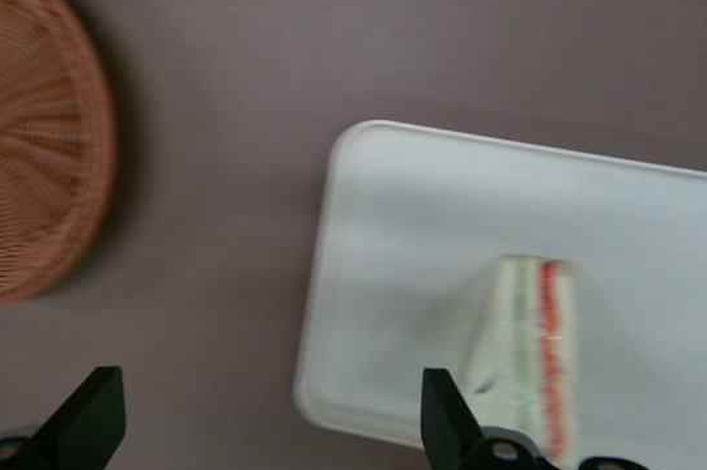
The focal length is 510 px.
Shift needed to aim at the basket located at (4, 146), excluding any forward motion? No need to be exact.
246 mm left and 63 mm up should do it.
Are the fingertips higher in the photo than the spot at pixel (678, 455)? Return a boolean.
True.
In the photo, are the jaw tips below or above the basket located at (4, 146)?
The jaw tips appear below the basket located at (4, 146) in the photo.
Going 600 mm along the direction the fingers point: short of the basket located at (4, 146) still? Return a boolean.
False
